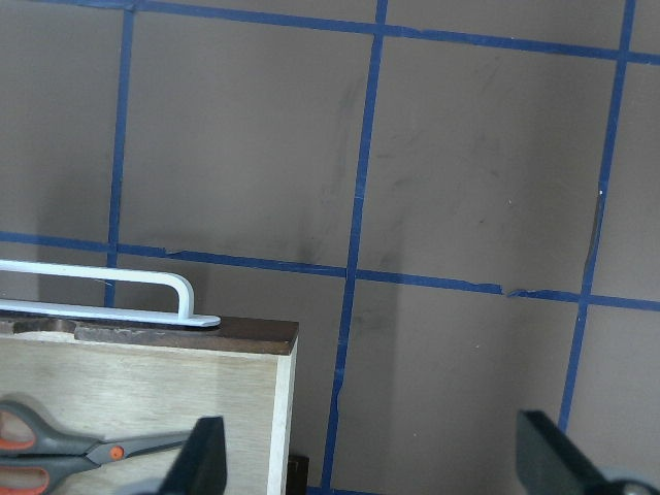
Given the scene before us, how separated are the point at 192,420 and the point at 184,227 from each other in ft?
0.632

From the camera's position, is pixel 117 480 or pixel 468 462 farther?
pixel 468 462

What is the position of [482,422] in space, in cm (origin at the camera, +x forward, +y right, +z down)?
(49.7, 15.3, 18.6)

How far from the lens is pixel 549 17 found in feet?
1.485

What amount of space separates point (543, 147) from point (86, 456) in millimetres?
486

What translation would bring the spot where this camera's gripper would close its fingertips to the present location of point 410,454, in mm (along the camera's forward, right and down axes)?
(342, 69, 161)

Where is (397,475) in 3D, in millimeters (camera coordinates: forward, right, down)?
(505, 66, 246)

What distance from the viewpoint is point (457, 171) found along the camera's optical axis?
1.542ft

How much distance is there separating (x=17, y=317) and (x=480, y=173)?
0.405 metres

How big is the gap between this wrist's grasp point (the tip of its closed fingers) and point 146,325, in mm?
208

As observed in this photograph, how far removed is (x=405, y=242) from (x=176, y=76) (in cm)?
27.8

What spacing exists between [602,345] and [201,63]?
1.613 ft

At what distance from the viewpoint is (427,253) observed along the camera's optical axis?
47.9 centimetres

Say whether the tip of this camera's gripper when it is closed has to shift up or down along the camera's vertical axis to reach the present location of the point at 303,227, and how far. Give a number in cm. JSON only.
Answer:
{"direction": "up", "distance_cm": 7.7}

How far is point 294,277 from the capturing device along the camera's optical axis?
0.485 meters

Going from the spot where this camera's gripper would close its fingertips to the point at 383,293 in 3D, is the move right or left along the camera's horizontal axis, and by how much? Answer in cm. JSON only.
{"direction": "right", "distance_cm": 3.8}

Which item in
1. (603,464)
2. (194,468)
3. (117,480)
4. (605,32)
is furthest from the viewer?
(603,464)

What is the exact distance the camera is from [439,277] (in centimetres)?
48.1

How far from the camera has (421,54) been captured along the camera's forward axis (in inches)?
18.06

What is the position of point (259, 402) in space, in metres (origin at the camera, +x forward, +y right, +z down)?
(0.375, -0.060, 0.125)

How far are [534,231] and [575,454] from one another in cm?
38.9

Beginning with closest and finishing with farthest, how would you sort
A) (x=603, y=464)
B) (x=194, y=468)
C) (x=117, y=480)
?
(x=194, y=468), (x=117, y=480), (x=603, y=464)

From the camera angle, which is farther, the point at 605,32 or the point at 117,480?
the point at 605,32

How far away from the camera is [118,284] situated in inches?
19.29

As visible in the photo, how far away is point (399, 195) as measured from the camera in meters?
0.474

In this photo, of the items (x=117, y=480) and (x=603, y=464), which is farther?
(x=603, y=464)

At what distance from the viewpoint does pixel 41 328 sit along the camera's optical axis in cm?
32.3
